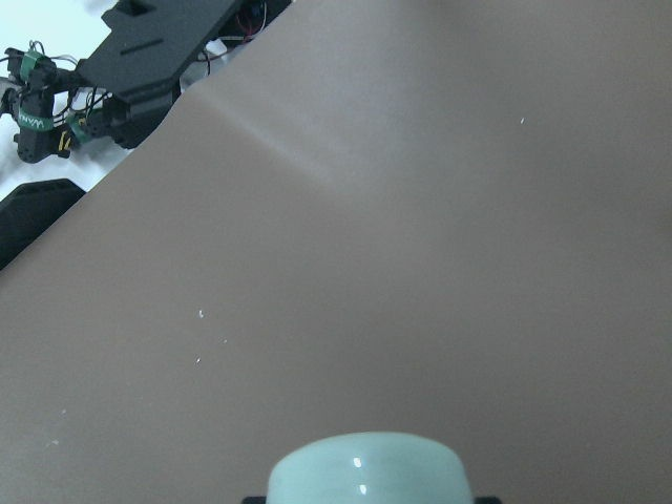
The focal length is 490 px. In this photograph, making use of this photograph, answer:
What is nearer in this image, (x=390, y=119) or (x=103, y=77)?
(x=390, y=119)

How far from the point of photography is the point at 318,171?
0.477 meters

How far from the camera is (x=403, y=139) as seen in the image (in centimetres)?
47.2

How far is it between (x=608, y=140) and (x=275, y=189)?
30.7 centimetres

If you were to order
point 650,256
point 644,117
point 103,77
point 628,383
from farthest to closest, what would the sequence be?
1. point 103,77
2. point 644,117
3. point 650,256
4. point 628,383

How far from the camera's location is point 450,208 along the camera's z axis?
1.434 feet

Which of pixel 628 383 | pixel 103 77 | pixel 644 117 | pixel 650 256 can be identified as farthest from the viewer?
pixel 103 77

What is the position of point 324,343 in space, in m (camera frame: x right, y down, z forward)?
(-0.010, 0.076, 0.414)

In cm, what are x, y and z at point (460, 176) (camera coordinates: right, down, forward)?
(11.3, -7.1, 44.6)

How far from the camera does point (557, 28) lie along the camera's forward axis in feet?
1.587

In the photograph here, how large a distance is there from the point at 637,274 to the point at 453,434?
0.193 m

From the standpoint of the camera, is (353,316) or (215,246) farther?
(215,246)

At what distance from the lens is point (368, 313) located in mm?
417

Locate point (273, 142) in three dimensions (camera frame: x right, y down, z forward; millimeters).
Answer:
(-64, -115, 500)

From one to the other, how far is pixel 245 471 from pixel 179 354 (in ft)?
0.386

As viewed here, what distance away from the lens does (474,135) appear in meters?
0.458

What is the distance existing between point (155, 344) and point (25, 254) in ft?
0.629

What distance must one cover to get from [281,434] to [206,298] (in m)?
0.141

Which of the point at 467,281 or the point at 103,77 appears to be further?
the point at 103,77

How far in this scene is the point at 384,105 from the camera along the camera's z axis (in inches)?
19.29

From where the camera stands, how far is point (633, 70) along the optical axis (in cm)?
45.2

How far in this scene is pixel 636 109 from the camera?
0.437 meters

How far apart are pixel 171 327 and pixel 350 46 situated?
1.125 ft
